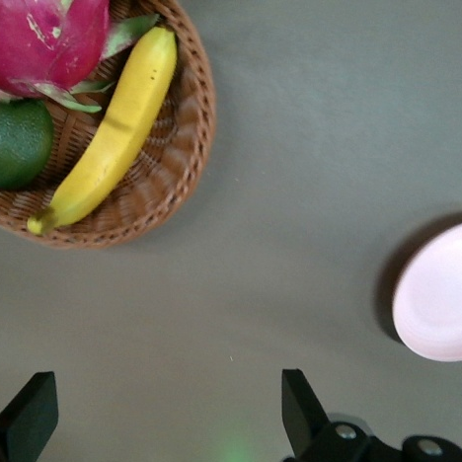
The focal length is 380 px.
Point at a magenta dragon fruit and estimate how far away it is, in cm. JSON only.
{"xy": [36, 40], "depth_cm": 24.6}
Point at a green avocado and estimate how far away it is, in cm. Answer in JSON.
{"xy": [10, 142], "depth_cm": 31.1}
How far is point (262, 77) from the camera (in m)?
0.375
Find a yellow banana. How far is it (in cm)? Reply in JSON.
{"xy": [116, 134], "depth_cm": 32.8}
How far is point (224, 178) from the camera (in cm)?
41.0
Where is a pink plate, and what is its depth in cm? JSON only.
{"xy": [460, 290], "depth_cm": 47.7}
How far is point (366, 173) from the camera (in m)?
0.419
